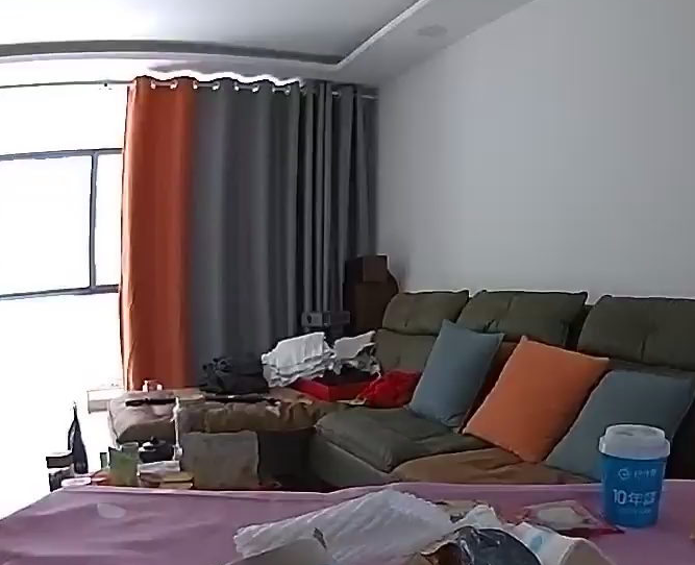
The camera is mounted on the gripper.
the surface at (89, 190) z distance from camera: 4350 millimetres
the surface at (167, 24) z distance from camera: 3289 millimetres
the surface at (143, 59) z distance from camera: 3586 millimetres
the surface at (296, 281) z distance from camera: 4115 millimetres
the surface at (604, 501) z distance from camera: 469 millimetres
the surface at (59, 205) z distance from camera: 4263 millimetres
